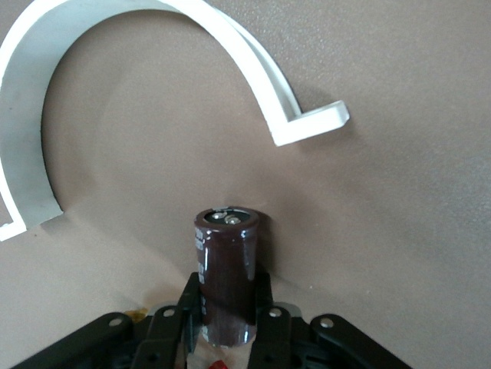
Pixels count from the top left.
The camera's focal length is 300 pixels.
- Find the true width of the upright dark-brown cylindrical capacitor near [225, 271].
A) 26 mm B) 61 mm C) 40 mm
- A
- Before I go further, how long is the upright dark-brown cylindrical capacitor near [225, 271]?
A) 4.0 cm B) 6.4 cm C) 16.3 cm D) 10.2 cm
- B
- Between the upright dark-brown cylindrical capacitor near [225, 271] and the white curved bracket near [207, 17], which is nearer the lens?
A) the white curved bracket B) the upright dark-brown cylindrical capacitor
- A
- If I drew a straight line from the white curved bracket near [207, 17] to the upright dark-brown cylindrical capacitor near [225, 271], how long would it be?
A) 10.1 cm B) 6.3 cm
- A
